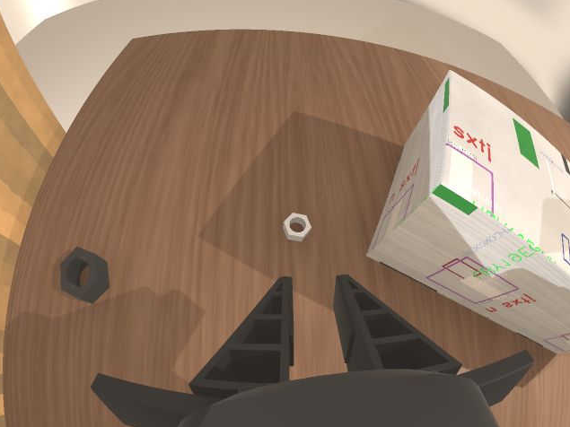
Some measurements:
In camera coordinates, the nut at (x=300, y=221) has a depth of 0.180 meters.
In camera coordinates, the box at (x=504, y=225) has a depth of 0.090 meters.
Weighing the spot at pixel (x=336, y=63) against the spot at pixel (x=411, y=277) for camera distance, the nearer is the spot at pixel (x=411, y=277).
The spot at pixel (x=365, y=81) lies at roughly 0.275 meters from the camera.
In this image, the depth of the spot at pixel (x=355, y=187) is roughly 0.202 meters.
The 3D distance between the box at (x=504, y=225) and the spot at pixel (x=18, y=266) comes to 0.329 meters.
